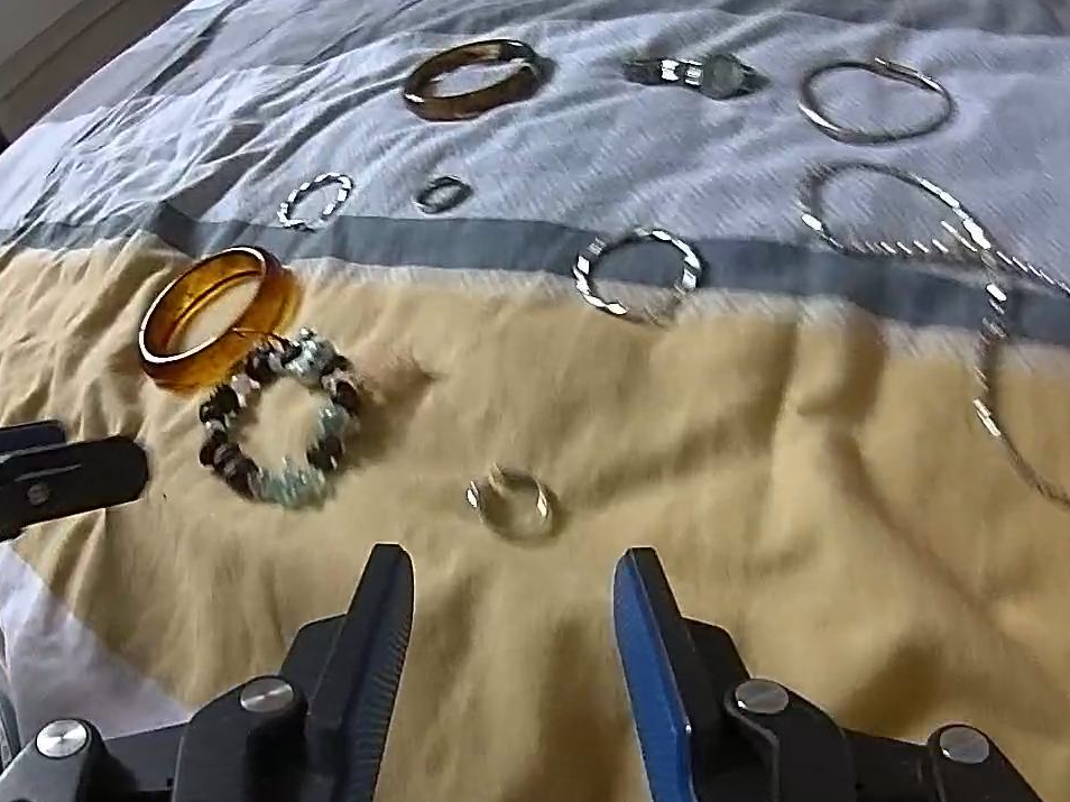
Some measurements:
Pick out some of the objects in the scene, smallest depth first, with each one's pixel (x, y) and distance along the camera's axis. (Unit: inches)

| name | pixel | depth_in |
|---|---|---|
| silver bangle | [490, 497] | 7.2 |
| beaded bracelet | [308, 358] | 8.9 |
| brown bangle | [173, 309] | 11.7 |
| brown bangle | [523, 83] | 12.7 |

